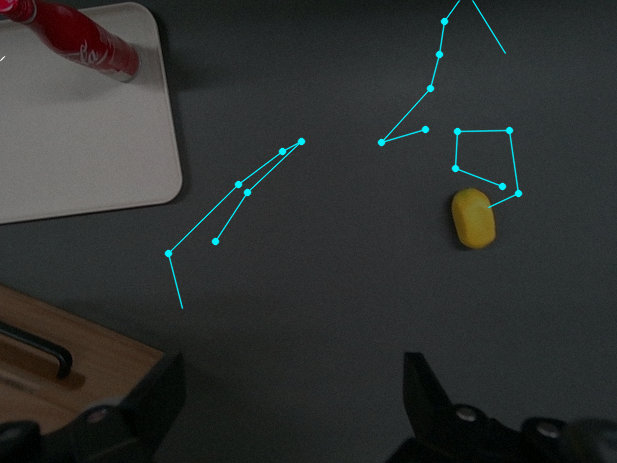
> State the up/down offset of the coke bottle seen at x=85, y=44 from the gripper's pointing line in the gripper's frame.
Go 22.1 cm up.
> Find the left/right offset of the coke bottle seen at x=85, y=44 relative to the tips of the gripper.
About 23.4 cm left, I think.
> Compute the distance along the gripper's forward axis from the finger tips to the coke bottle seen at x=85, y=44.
About 26.6 cm along the axis.
